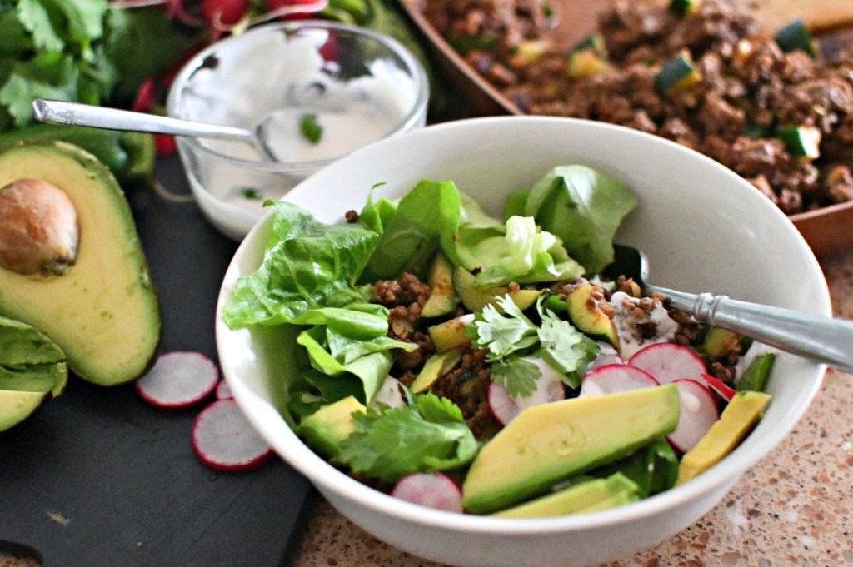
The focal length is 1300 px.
dist the cilantro sprig at column 409, row 438 to the avocado slice at column 565, row 444: 4.9 cm.
the avocado slice at column 565, row 444 grasp width: 2.3 cm.
point-to-point distance the glass bowl at column 291, row 107–the spoon in glass bowl at column 147, row 124: 12.6 cm.
the avocado slice at column 565, row 444 real-world length: 7.2 cm.
the cilantro sprig at column 409, row 438 depth: 40.6 cm.
object length the glass bowl at column 291, row 107: 11.8 cm.
closer to viewer the avocado slice at column 565, row 444 vs the spoon in glass bowl at column 147, row 124: The avocado slice.
camera range to the butter lettuce at column 301, row 271: 45.4 cm.
